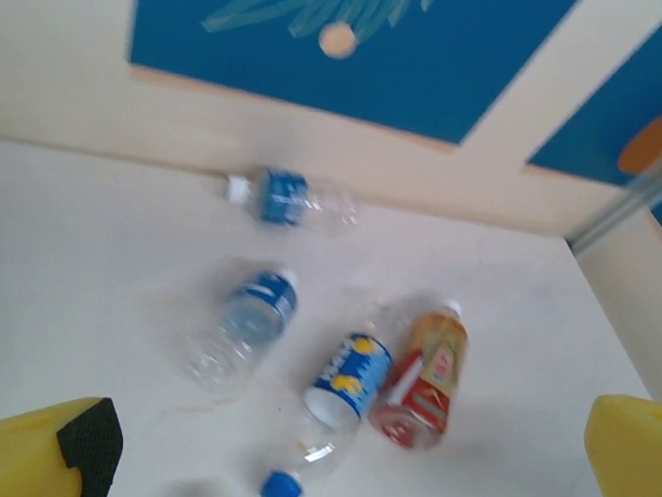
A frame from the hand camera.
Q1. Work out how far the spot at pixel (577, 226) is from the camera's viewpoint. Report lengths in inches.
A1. 34.3 in.

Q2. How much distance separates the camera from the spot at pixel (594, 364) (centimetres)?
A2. 68.4 cm.

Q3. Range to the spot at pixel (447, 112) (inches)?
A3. 22.8 in.

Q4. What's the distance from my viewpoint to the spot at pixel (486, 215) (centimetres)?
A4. 78.1 cm.

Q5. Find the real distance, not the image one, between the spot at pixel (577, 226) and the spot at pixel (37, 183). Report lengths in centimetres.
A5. 85.9 cm.

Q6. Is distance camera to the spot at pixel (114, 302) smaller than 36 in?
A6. Yep.

